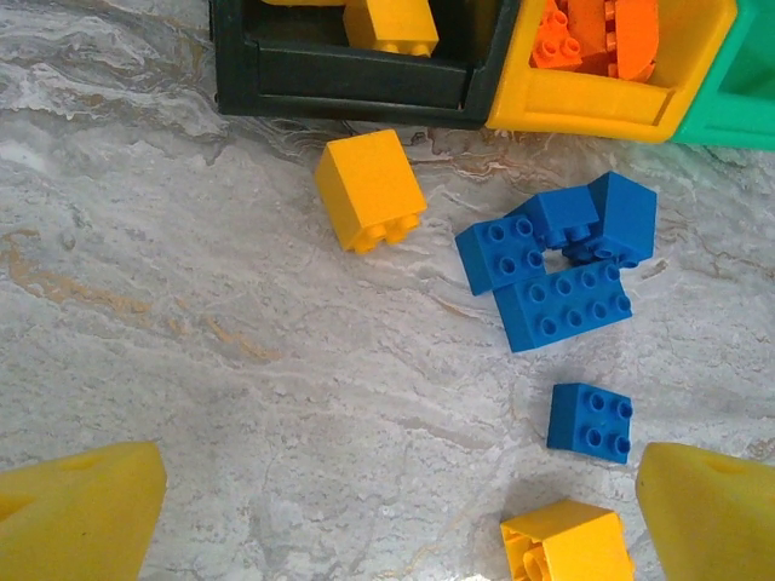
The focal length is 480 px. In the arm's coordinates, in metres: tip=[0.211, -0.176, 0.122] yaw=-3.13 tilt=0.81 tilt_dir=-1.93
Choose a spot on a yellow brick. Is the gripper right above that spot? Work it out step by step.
Yellow brick: at (369, 188)
Going straight down, the gripper lands at: (305, 451)
Offset right in the picture: about 0.015 m
Offset up in the picture: about 0.103 m
Picture right, in the arm's axes = (cos(yaw), sin(yaw)) = (cos(-3.13), sin(-3.13)) = (-1.000, -0.012)
Picture up, in the arm's axes = (-sin(yaw), cos(yaw)) = (0.012, -1.000)
Move = offset right * picture right + offset up * picture up = 0.015 * (-1.000, -0.012) + 0.103 * (0.012, -1.000) = (-0.014, -0.103) m
New position = tip + move = (0.211, -0.176) + (-0.014, -0.103) = (0.197, -0.279) m
Length of the move = sqrt((-0.014)^2 + (-0.103)^2) = 0.104 m
Lined up (within 0.02 m)? 0.104 >= 0.02, so no
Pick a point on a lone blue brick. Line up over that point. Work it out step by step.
Lone blue brick: at (590, 421)
Going straight down, the gripper lands at: (305, 451)
Offset right in the picture: about 0.128 m
Offset up in the picture: about 0.012 m
Picture right, in the arm's axes = (cos(yaw), sin(yaw)) = (cos(-3.13), sin(-3.13)) = (-1.000, -0.012)
Picture up, in the arm's axes = (-sin(yaw), cos(yaw)) = (0.012, -1.000)
Move = offset right * picture right + offset up * picture up = 0.128 * (-1.000, -0.012) + 0.012 * (0.012, -1.000) = (-0.128, -0.014) m
New position = tip + move = (0.211, -0.176) + (-0.128, -0.014) = (0.083, -0.190) m
Length of the move = sqrt((-0.128)^2 + (-0.014)^2) = 0.129 m
Lined up before the move (within 0.02 m)? 0.129 >= 0.02, so no
